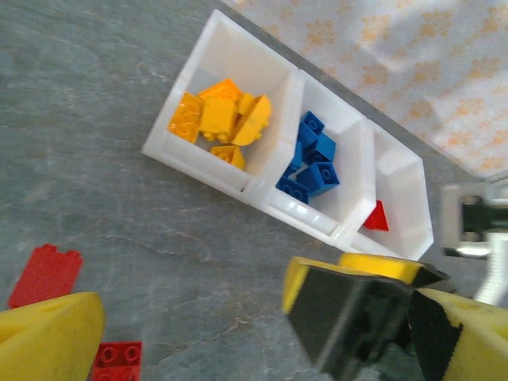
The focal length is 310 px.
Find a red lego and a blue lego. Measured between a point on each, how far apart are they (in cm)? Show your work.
Red lego: at (48, 277), depth ≈ 20.8 cm
Blue lego: at (320, 178), depth ≈ 37.8 cm
Gap in the image plane ≈ 23.3 cm
Depth gap = 37.8 − 20.8 = 17.0 cm
Straight-line distance = √(gap in the image plane² + depth gap²) = √(23.3² + 17.0²) = 28.8 cm
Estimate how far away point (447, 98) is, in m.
0.633
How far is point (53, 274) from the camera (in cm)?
21.1
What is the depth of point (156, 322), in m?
0.262
